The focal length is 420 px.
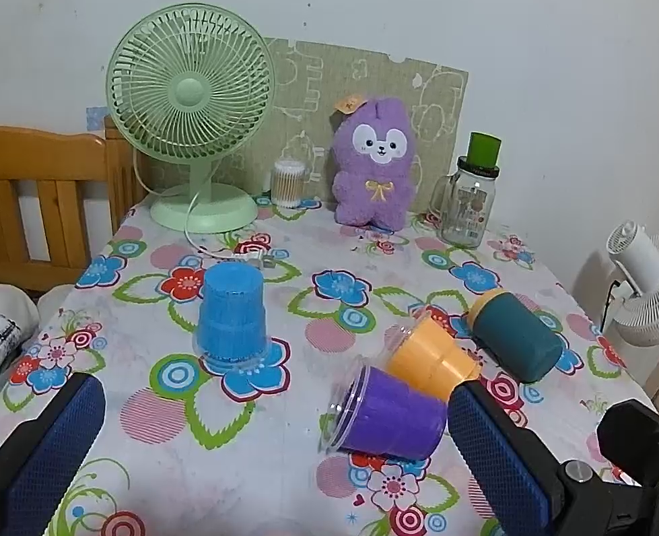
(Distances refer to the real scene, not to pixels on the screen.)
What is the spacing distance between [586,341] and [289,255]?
0.440m

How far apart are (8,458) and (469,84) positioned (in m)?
0.798

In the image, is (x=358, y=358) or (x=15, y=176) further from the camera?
(x=15, y=176)

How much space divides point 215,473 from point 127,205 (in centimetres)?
56.9

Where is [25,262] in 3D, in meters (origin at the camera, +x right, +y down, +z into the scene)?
(-0.657, -0.007, 0.727)

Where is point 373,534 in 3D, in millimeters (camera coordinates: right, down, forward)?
(37, 186, 247)

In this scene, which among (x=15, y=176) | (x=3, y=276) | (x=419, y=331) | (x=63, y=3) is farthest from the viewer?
(x=3, y=276)

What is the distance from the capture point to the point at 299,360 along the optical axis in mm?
394

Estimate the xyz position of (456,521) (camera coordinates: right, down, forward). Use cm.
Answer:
(10.2, 18.9, 26.1)

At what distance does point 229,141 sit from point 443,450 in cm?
44.0

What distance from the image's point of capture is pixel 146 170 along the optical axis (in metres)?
0.679

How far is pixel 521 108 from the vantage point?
711 mm

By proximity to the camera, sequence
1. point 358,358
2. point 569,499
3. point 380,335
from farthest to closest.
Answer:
1. point 380,335
2. point 358,358
3. point 569,499

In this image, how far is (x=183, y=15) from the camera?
0.406 metres

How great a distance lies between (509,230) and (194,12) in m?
0.693

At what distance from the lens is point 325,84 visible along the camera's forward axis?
66.4 cm

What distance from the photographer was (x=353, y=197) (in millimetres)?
662

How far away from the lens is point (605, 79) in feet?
2.248

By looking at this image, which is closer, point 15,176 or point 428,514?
point 428,514

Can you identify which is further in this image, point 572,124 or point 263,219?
point 572,124

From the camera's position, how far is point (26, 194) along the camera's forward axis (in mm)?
667

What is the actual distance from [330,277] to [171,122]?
11.06 inches

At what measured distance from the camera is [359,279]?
54.1 centimetres
